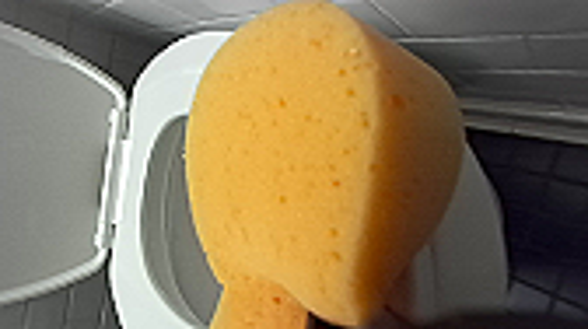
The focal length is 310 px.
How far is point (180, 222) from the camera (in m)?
0.438
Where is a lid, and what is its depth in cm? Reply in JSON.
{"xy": [61, 99], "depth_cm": 42.4}
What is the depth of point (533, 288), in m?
0.447
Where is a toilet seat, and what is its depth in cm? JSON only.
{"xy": [162, 285], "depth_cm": 37.7}
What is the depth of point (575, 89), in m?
0.276
